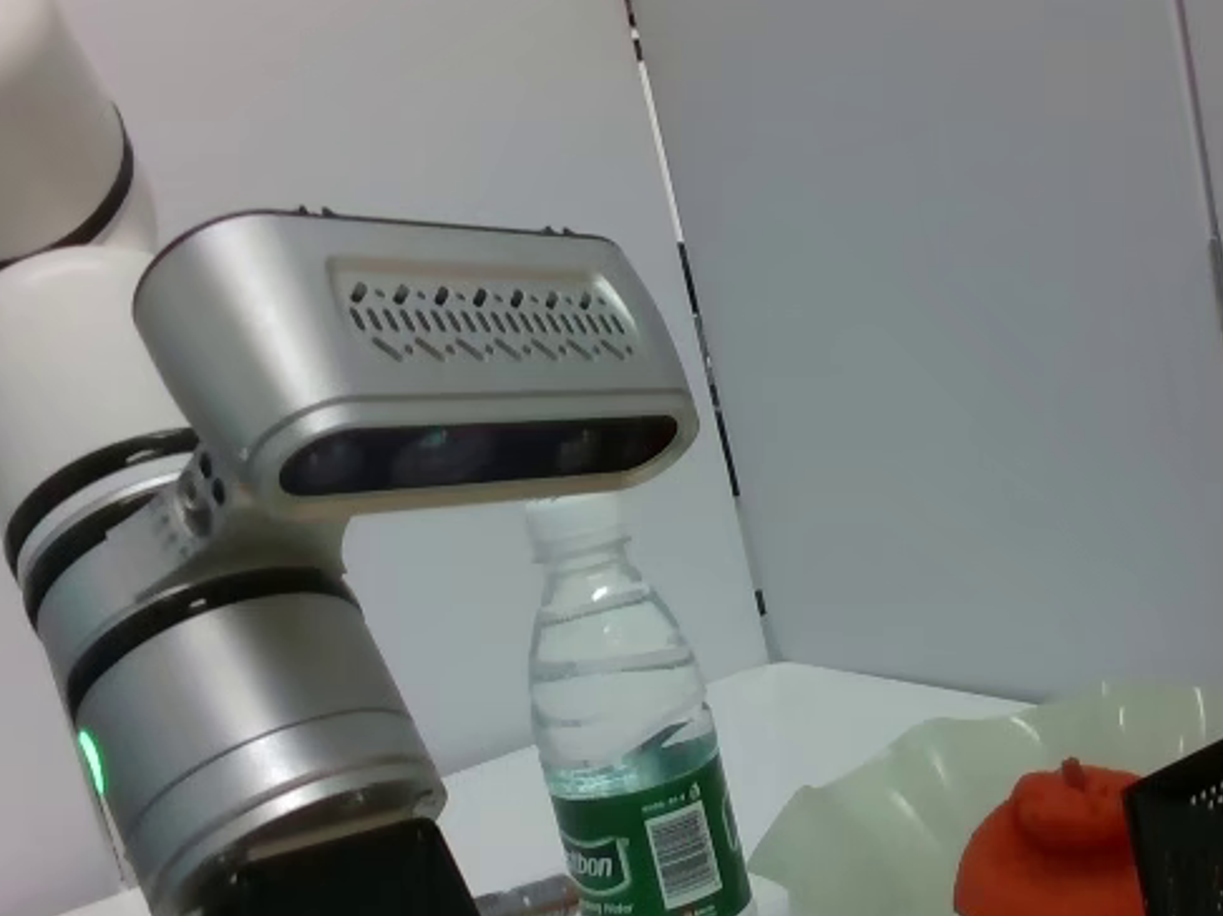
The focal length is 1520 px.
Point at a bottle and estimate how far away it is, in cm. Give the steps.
Position in the image: (625, 728)
Edges: (548, 777), (716, 735)
Apparent span = √((716 − 548)² + (777 − 735)²) = 173 px
Physical span ≈ 5.8 cm
Depth = focal length × physical span / apparent span = 1520 × 5.8 / 173 = 51.0 cm
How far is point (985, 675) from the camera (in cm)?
81.2
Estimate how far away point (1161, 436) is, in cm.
65.8
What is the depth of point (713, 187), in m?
0.90
